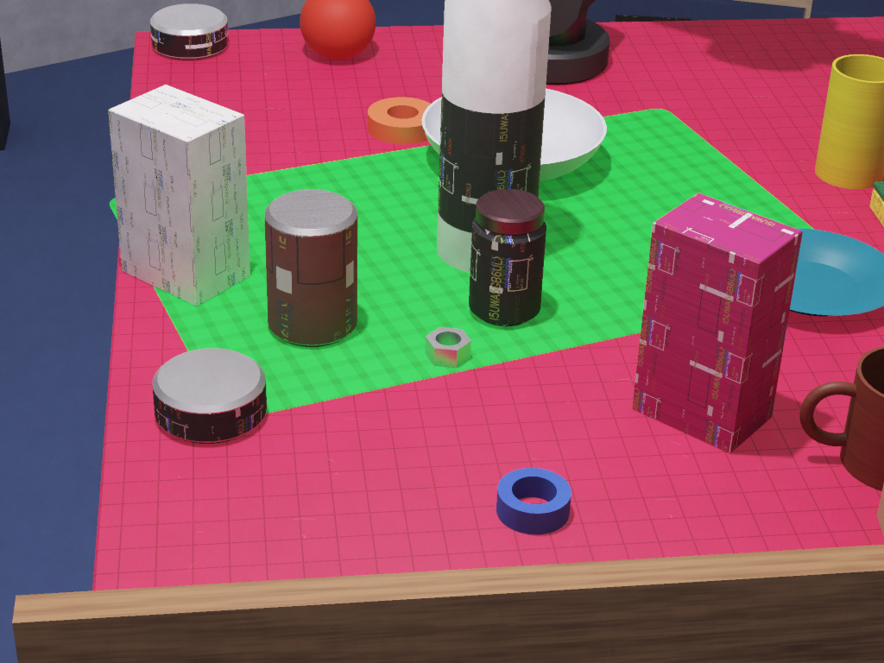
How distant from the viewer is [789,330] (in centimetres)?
141.3

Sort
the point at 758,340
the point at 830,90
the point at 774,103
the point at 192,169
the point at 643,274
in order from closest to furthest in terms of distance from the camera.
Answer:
1. the point at 758,340
2. the point at 192,169
3. the point at 643,274
4. the point at 830,90
5. the point at 774,103

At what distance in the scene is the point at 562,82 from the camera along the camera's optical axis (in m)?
1.813

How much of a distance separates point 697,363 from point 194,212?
1.401 ft

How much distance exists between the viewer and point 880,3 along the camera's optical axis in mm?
4479

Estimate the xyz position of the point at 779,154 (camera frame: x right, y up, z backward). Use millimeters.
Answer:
(339, 178, -1691)

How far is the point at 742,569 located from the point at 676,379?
0.417 m

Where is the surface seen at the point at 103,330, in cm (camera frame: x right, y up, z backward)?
(-60.8, 0.2, -301.9)

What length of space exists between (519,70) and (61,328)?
5.965 ft

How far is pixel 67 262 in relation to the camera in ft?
10.544

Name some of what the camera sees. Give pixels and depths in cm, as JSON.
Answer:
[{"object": "nut", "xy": [448, 347], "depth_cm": 134.3}]

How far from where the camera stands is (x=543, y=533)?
117.6cm

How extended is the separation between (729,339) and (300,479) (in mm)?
327

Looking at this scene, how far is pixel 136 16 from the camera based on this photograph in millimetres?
4050

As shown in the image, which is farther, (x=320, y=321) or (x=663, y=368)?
(x=320, y=321)

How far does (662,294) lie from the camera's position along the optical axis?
124.1cm

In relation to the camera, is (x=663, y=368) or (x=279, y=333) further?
(x=279, y=333)

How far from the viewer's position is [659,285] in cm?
123.9
